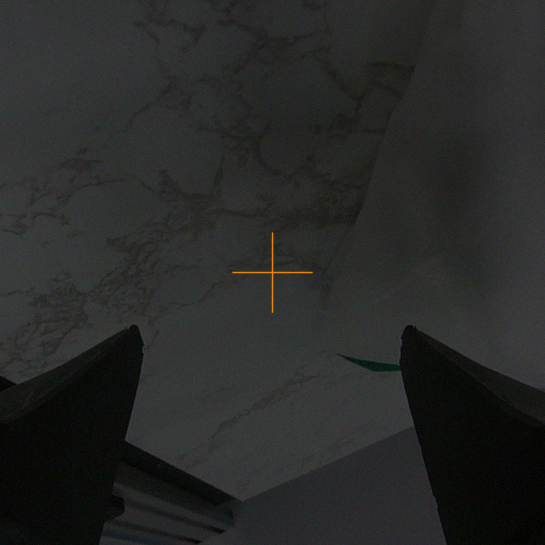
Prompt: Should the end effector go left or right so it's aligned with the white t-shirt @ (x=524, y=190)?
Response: Looks like right.

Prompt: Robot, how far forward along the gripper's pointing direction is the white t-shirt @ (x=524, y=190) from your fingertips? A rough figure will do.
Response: Something like 0.03 m.

